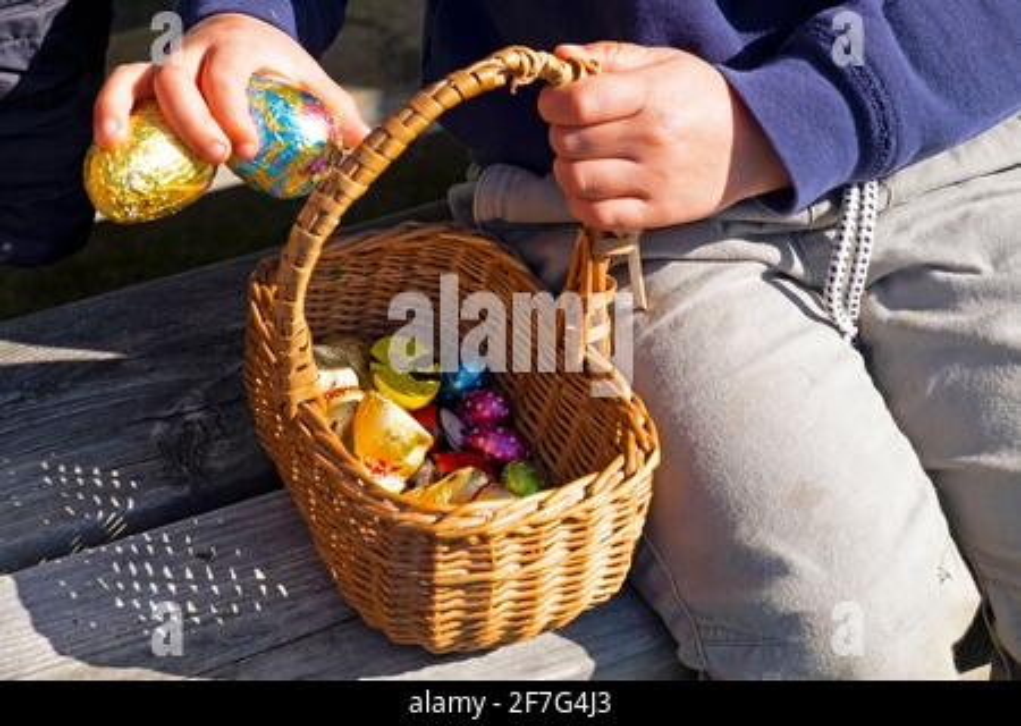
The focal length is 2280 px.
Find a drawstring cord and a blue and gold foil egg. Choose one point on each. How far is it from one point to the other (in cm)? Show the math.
Drawstring cord: at (851, 257), depth: about 98.0 cm
Blue and gold foil egg: at (287, 139), depth: about 91.2 cm
Gap in the image plane: about 24.0 cm
Depth gap = 98.0 - 91.2 = 6.8 cm
Distance = sqrt(gap in the image plane^2 + depth gap^2) = sqrt(24.0^2 + 6.8^2) = 24.9 cm
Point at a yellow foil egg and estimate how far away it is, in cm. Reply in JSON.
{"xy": [146, 173], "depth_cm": 89.5}
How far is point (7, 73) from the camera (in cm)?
101.2
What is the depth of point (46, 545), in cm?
99.3
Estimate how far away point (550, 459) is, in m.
1.012
